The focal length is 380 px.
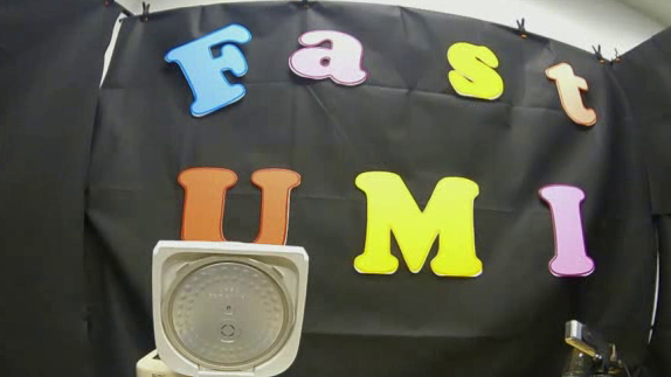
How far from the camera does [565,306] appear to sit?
0.949m

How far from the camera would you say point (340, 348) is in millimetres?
878

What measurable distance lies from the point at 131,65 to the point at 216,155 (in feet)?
1.628

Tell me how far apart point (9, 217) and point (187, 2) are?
3.449ft

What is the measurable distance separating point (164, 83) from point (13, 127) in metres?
0.505

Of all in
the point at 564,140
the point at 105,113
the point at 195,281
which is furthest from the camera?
the point at 564,140

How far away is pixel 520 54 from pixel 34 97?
1.578 m

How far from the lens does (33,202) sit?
69.0cm

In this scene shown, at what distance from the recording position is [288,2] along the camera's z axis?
118.8 cm

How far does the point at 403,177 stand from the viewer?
1.049m

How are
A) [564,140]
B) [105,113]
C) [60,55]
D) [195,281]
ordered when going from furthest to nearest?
[564,140], [105,113], [60,55], [195,281]

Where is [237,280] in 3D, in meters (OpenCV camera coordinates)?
(-0.142, 0.151, 0.514)

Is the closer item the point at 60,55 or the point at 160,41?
the point at 60,55

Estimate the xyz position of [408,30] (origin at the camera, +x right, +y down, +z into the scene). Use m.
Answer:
(0.273, -0.633, 1.185)

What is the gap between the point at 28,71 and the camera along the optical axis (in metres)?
0.692

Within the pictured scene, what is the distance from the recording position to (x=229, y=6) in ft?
3.805

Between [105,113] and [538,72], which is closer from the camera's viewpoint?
[105,113]

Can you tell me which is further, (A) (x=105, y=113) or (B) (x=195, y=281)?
(A) (x=105, y=113)

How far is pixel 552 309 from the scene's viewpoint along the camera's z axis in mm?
944

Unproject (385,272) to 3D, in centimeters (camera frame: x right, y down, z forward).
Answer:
(13.6, 24.8, 96.5)

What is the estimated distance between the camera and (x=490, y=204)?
105.0 cm

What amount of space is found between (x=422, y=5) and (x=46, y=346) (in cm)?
172.7

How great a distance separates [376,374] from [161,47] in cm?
132.3
